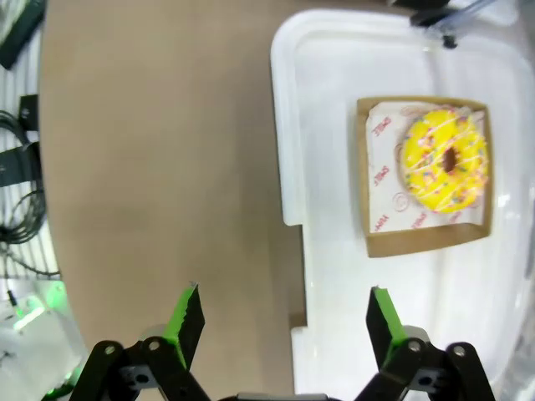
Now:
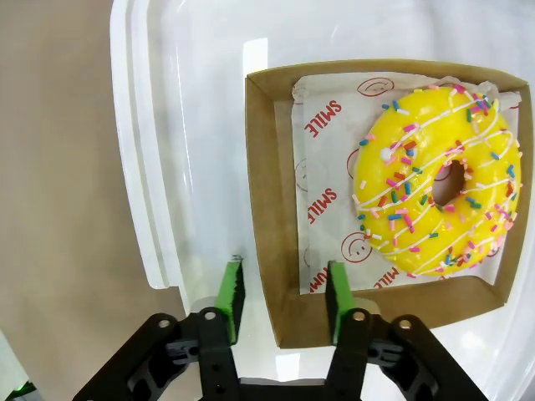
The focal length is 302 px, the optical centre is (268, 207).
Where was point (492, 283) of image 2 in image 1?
[480, 224]
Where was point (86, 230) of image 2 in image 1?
[217, 196]
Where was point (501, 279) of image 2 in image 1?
[485, 220]
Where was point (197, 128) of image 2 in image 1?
[315, 127]
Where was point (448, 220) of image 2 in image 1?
[451, 177]
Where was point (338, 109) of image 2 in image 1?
[389, 121]
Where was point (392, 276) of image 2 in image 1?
[421, 221]
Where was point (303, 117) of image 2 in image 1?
[372, 125]
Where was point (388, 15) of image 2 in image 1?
[413, 71]
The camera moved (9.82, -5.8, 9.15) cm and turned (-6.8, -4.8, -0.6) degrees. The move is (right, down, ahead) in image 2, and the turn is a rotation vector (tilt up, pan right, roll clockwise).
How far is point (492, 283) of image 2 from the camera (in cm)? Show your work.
In image 1: (480, 224)
Lens distortion: too large to triangulate
Depth ≈ 15.1 cm
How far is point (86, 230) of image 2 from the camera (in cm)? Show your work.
In image 1: (217, 196)
Lens distortion: too large to triangulate
Depth ≈ 17.5 cm
